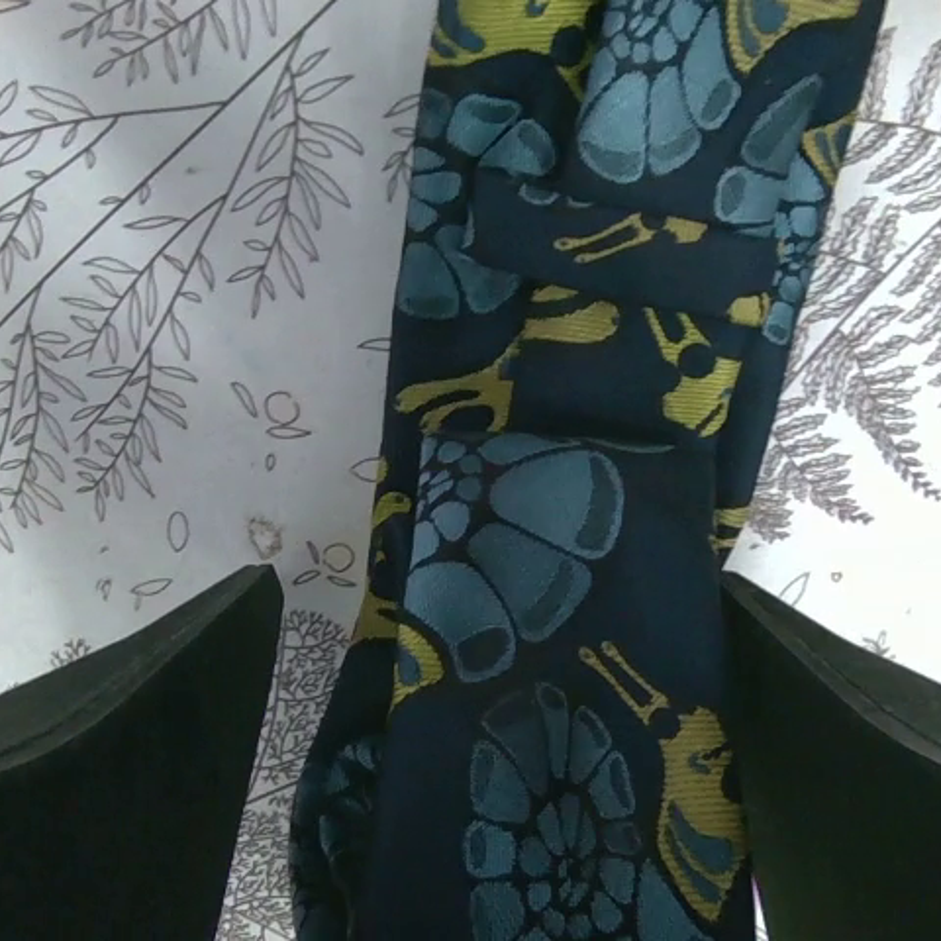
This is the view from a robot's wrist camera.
In which direction and by how much should the end effector translate sideways to align with the fabric near (516,798) in centimetres? Leave out the unit. Count left as positive.
-0.4

